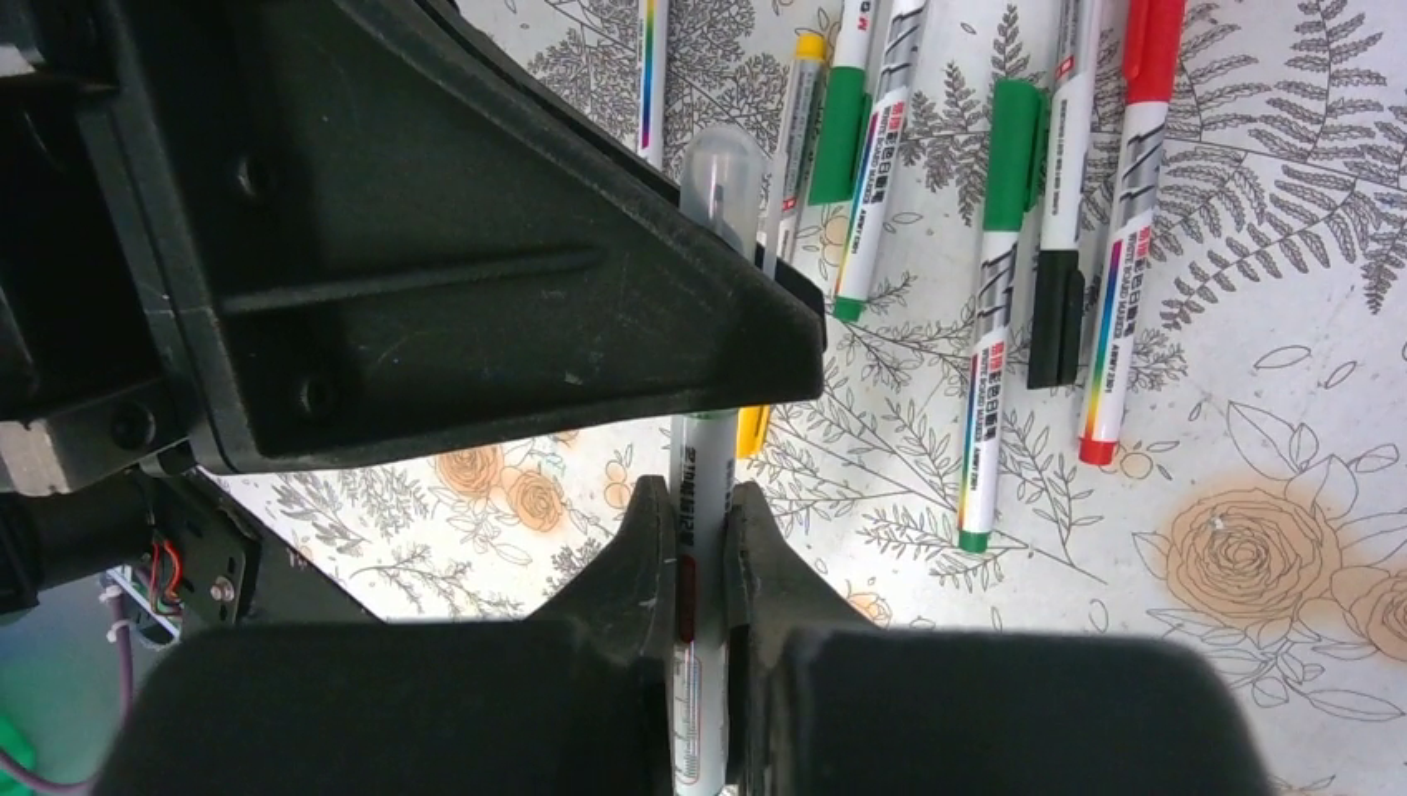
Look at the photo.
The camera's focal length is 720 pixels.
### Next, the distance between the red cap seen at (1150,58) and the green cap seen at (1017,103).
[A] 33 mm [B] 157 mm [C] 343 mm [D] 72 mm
A

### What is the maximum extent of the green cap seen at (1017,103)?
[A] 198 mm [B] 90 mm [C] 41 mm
C

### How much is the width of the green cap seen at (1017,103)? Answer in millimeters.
16 mm

